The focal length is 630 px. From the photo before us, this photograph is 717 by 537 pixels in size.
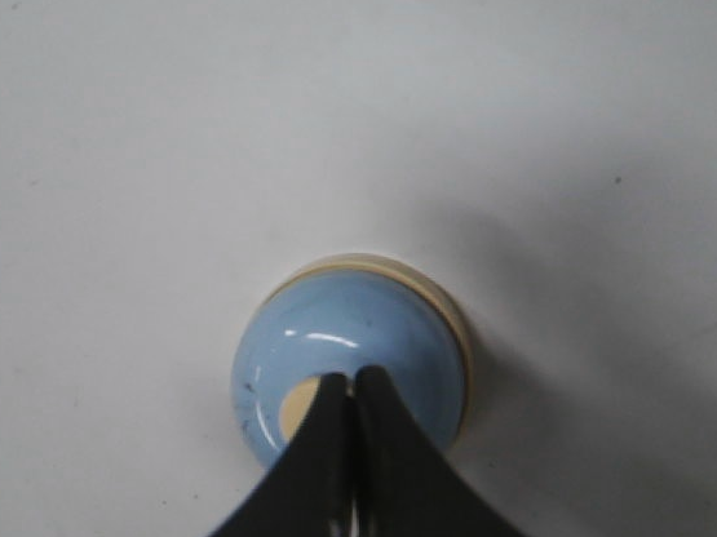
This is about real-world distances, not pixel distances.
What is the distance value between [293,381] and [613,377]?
0.290ft

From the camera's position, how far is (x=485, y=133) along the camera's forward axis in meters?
0.17

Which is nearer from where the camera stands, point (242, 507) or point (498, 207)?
point (242, 507)

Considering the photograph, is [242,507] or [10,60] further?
[10,60]

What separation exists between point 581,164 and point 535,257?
1.07 inches

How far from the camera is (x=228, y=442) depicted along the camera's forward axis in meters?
0.19

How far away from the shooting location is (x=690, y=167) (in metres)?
0.17

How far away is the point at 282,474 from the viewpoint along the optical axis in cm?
8.1

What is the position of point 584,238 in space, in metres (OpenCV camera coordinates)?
(0.060, -0.008, 0.171)

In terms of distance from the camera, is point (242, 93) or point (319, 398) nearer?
point (319, 398)

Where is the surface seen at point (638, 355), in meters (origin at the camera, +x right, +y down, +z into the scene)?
(0.074, 0.023, 0.172)

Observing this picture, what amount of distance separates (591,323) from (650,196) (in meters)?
0.04

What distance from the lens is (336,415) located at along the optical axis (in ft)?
0.32

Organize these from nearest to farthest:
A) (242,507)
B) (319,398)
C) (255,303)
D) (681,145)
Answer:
(242,507) < (319,398) < (681,145) < (255,303)

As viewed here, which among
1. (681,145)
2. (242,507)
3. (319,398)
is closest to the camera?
(242,507)

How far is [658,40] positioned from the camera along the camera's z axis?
163 millimetres

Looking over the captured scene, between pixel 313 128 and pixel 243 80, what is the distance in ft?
0.08

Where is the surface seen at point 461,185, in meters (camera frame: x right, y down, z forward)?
(0.028, -0.023, 0.174)

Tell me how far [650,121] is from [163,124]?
134 millimetres

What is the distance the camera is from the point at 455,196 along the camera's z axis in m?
0.17

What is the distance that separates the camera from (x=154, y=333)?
192mm

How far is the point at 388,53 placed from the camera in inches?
6.81

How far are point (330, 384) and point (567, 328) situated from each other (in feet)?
0.30
